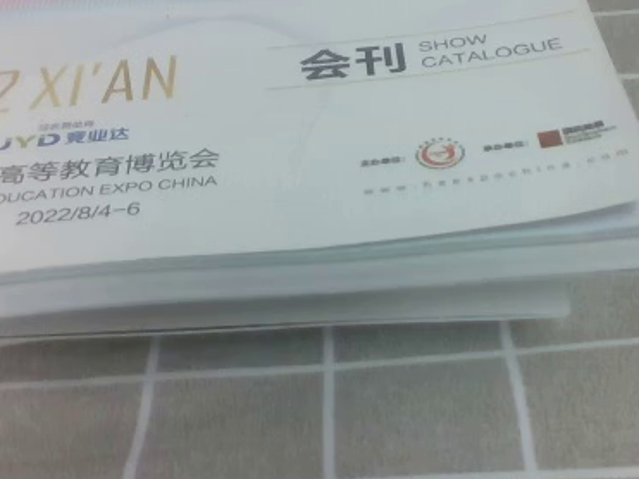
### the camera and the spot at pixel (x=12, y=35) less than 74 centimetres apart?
yes

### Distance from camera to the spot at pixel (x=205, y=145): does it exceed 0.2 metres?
yes

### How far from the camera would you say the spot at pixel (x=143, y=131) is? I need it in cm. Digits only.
26

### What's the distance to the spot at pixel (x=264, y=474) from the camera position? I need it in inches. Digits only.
10

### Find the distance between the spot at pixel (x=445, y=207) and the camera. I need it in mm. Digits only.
231

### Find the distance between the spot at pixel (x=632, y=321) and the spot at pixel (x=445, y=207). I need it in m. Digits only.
0.08

